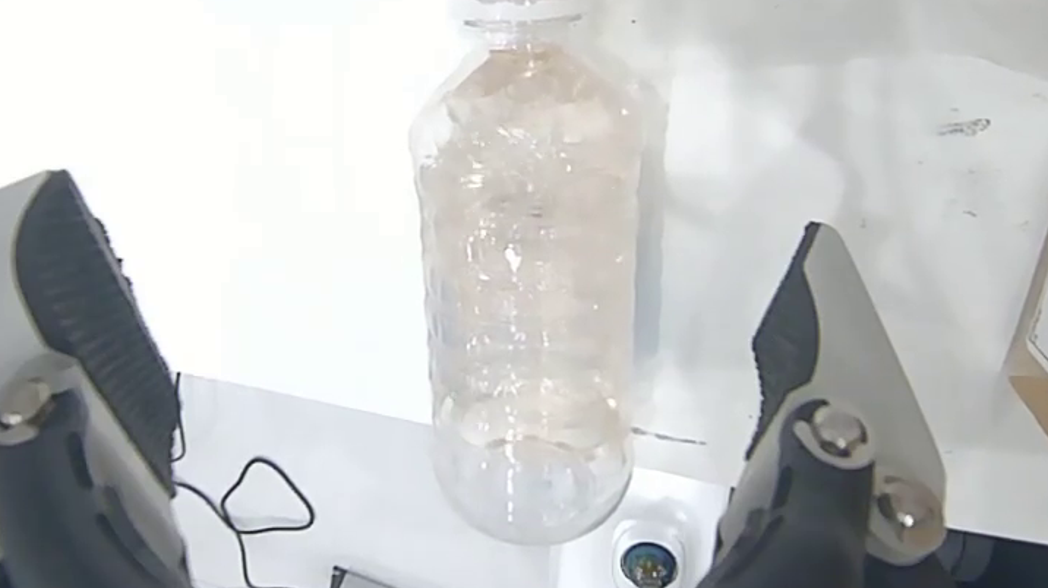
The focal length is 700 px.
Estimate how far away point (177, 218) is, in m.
0.286
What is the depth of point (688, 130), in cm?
22.0
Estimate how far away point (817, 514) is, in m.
0.075
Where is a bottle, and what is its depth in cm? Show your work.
Position in the image: (527, 148)
Endpoints: (423, 248), (636, 234)
Size in pixels = sqrt((636 - 423)^2 + (248 - 234)^2) = 213 px
True size: about 6.3 cm
Depth = focal length * true size / size in pixels = 700 * 6.3 / 213 = 20.7 cm
